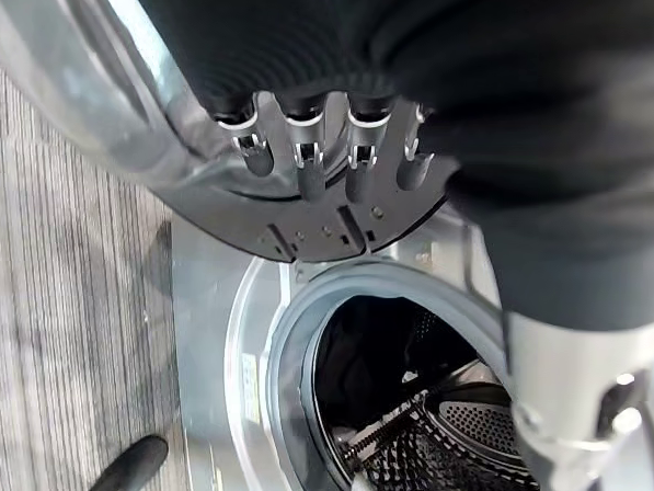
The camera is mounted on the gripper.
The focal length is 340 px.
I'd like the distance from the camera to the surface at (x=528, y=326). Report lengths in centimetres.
Maybe 7.2 centimeters.
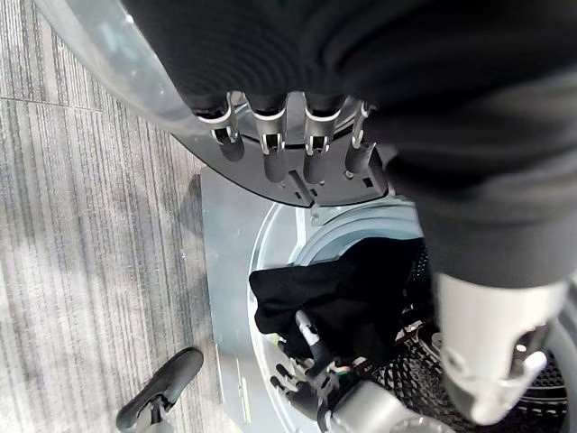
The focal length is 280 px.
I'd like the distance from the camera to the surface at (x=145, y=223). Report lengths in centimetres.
Maybe 55.8 centimeters.
